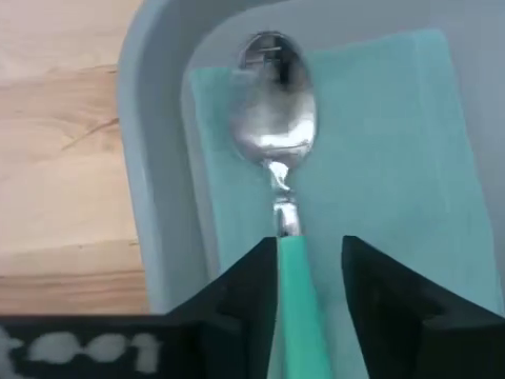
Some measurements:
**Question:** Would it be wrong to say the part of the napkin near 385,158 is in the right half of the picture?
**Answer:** no

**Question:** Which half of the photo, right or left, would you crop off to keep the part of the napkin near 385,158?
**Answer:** left

